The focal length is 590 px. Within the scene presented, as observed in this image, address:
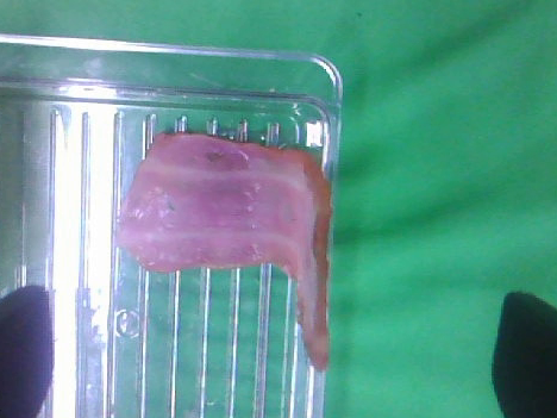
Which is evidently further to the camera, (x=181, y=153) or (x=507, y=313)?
(x=181, y=153)

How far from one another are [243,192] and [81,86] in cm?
6.8

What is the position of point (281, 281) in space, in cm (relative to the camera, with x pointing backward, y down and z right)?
(-22.3, 2.7, 0.1)

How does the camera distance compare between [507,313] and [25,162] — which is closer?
[507,313]

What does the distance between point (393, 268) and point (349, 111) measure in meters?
0.061

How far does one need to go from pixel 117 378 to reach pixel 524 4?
201mm

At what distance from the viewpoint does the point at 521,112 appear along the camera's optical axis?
8.51 inches

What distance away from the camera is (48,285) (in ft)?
0.723

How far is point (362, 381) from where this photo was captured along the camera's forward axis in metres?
0.231

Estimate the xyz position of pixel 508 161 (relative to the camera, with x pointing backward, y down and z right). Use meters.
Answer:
(-0.219, -0.018, 0.085)

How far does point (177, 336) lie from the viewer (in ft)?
0.738

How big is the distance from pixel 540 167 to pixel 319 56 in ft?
0.299

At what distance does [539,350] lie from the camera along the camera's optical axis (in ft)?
0.349

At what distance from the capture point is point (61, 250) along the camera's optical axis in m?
0.218

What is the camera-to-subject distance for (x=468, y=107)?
0.215 meters

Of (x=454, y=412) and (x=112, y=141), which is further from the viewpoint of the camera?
(x=454, y=412)

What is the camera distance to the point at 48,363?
12.0cm

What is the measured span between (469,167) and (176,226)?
0.357ft

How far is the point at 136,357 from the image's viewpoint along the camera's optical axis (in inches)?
8.89

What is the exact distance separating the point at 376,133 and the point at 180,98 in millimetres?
72

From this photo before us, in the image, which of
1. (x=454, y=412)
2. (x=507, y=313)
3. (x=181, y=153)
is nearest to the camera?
(x=507, y=313)

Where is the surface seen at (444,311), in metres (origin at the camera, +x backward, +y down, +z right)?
(-0.228, 0.038, 0.063)

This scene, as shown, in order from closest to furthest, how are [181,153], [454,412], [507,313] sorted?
[507,313]
[181,153]
[454,412]
